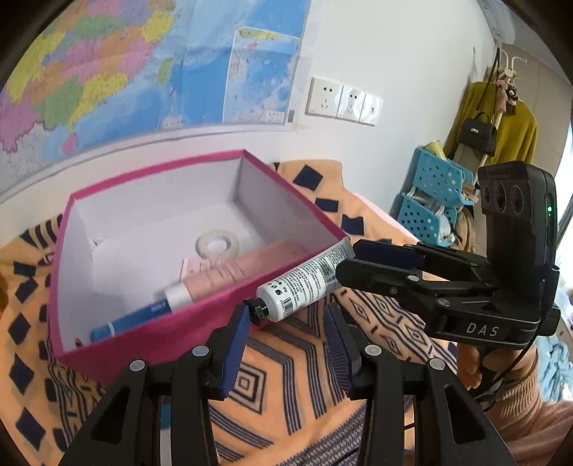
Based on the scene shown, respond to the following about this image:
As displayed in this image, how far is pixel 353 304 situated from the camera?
0.287 meters

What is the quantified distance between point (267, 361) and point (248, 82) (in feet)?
1.380

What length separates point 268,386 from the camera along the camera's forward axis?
0.643 feet

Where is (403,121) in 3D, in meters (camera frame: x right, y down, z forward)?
(0.378, -0.428, 0.555)

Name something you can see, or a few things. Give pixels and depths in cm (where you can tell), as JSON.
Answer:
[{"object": "mustard coat", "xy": [509, 122]}, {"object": "black handbag", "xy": [478, 133]}, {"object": "side stand blue perforated baskets", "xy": [435, 197], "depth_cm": 71.4}]

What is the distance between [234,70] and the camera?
0.265 meters

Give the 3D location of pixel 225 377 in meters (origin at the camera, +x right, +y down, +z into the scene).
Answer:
(-0.023, 0.046, 0.069)

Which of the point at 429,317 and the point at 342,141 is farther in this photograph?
the point at 342,141

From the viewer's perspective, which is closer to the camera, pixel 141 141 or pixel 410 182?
pixel 141 141

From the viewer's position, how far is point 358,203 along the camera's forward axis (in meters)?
0.499

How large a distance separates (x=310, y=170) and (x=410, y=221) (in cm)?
60.0

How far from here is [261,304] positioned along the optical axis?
12.2 centimetres

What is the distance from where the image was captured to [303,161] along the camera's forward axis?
0.462m

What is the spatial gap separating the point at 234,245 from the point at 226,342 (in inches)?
9.80

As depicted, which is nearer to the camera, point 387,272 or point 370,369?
point 370,369

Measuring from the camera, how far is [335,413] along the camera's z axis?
181mm

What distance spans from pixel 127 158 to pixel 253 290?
12.37 inches

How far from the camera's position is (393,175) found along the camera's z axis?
735 mm
